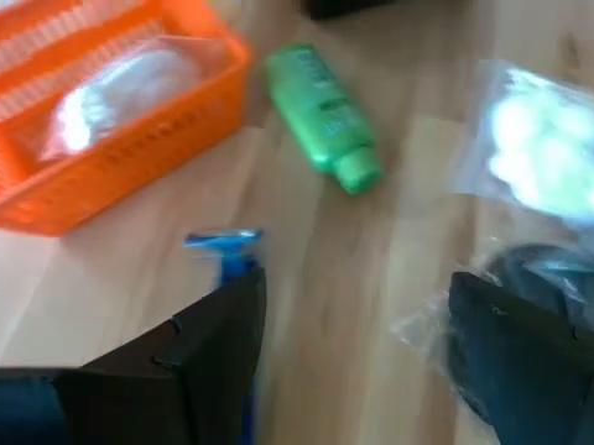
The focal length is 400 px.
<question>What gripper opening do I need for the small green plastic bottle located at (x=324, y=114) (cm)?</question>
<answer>3.9 cm</answer>
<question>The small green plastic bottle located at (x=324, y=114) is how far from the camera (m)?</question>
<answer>0.217 m</answer>
